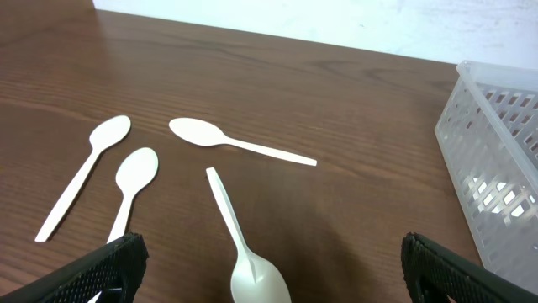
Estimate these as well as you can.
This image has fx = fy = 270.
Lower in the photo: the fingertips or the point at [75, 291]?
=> the point at [75, 291]
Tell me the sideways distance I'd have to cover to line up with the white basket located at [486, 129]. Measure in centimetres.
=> 19.2 to the right
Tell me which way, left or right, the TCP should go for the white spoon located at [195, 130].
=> left
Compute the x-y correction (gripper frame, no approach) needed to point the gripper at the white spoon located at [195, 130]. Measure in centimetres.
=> 8.6 to the left, 4.4 down
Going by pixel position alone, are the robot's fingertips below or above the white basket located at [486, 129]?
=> below
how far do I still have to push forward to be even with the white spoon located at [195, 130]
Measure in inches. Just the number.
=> 8.8
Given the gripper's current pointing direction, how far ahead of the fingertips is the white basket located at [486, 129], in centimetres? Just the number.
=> 15.4
